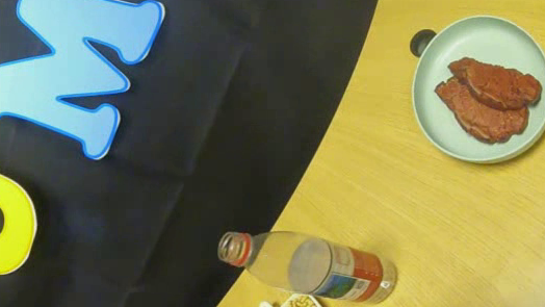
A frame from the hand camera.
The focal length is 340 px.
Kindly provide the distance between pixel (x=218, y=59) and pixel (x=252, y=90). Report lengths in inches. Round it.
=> I get 3 in.
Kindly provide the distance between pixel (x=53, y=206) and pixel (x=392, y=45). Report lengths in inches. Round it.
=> I get 28 in.
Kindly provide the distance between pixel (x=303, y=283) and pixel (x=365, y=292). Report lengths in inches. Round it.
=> I get 4 in.
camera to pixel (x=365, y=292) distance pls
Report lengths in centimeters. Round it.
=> Around 34 cm.
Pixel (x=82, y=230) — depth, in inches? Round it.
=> 22 in or so.
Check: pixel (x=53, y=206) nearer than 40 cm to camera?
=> Nope
